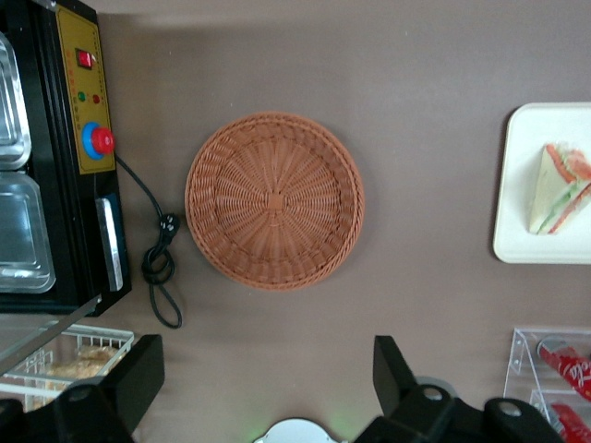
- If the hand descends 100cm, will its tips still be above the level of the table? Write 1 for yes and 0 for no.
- 0
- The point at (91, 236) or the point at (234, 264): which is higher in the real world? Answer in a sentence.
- The one that's higher is the point at (91, 236).
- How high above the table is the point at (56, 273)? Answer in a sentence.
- Relative to the table, the height of the point at (56, 273) is 13.6cm.
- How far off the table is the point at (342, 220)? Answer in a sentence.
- The point at (342, 220) is 3.0cm above the table.
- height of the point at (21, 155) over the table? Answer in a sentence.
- Relative to the table, the height of the point at (21, 155) is 11.4cm.
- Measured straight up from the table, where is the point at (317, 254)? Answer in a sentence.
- Relative to the table, the height of the point at (317, 254) is 2.7cm.
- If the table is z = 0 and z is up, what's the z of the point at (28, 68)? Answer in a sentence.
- The point at (28, 68) is 13.4cm above the table.
